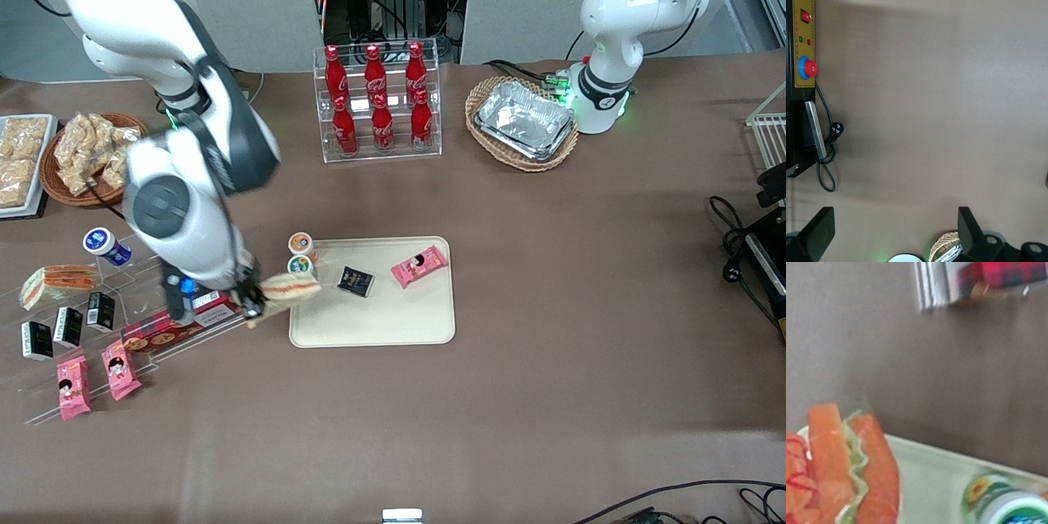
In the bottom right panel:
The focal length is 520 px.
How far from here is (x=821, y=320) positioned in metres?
0.395

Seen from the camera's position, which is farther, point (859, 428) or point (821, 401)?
point (821, 401)

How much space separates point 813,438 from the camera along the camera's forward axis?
18.9 cm

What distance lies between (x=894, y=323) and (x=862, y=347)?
0.031 meters

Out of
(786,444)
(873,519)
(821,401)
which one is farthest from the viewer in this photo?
(821,401)

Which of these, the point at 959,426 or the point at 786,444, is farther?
the point at 959,426

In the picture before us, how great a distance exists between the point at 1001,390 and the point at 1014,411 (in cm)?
2.0

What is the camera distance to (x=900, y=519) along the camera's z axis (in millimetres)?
411

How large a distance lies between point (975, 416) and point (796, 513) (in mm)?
272

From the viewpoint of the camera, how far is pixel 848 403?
40.3cm

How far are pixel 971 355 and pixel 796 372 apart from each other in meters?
0.137

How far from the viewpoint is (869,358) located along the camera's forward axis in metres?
0.403

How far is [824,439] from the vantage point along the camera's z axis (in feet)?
0.618

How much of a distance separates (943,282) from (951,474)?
5.89 inches

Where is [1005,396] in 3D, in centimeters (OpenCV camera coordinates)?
(6.9, 0.3, 42.0)

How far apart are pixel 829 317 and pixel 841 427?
0.215m

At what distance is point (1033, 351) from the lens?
1.378 feet

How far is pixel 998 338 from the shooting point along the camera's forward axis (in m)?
0.415

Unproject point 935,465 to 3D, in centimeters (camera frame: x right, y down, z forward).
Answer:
(1.4, 5.8, 41.5)

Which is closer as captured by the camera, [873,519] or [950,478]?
[873,519]

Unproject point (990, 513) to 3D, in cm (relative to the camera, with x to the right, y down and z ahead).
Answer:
(4.8, 8.0, 34.5)

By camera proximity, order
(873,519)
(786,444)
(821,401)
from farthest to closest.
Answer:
1. (821,401)
2. (786,444)
3. (873,519)

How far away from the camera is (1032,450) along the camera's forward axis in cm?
42.7
